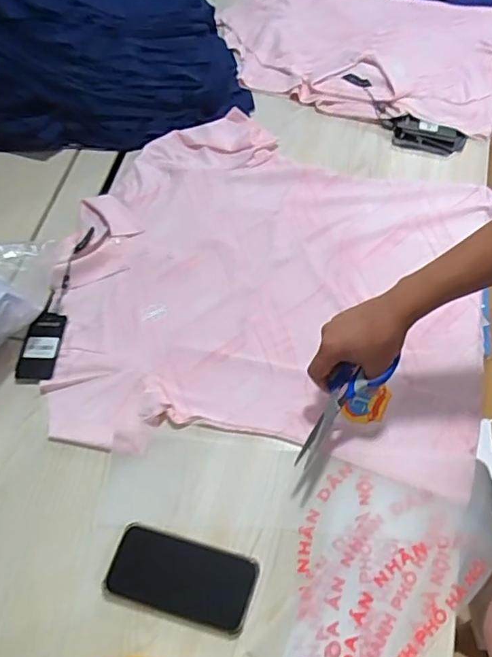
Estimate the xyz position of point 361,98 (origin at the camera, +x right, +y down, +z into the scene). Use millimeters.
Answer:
(206, -385, 901)

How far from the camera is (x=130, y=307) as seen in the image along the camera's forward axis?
0.78 m

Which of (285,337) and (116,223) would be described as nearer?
(285,337)

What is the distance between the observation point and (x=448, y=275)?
507 mm

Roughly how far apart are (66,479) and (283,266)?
1.327 ft

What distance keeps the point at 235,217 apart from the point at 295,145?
0.17 meters

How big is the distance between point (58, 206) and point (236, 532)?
632mm

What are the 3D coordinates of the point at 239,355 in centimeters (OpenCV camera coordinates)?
(0.0, 4.0, 72.1)

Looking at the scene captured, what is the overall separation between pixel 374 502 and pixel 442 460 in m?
0.10

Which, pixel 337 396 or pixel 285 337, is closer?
pixel 337 396

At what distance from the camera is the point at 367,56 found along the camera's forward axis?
0.94m

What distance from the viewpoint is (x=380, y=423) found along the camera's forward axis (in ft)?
2.12

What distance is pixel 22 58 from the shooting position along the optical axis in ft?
2.85

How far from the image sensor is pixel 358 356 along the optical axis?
562mm

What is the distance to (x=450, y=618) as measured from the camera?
1.761 ft

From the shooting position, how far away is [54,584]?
0.62m

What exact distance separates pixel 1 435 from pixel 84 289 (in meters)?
0.22

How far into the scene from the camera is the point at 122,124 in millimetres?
917

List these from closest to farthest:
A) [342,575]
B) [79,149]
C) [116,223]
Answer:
[342,575] → [116,223] → [79,149]

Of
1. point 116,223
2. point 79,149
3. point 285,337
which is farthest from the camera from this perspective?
point 79,149

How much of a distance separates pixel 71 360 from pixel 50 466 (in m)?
0.14

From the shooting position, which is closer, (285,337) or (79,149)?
(285,337)

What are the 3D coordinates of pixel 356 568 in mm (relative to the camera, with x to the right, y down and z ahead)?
(131, 277, 576)
